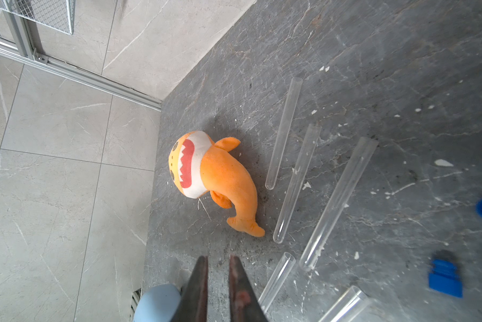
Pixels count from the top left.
(1) For alignment with the thin tube at (313, 130), would you move the gripper left or right?
Solution: Right
(2) Right or left: which way to slide the gripper toward the test tube at (366, 145)?
Solution: Right
(3) lateral offset of the orange shark plush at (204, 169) from the gripper fingers?
Solution: Left by 1.1 inches
(4) Given the gripper's current pointing direction, how far ahead of the fingertips is the thin tube at (313, 130)?
Solution: 6.2 inches
(5) Is the thin tube at (313, 130) higher or lower than the gripper's aim point in the wrist camera, and by what distance?
Solution: Up by 0.7 inches
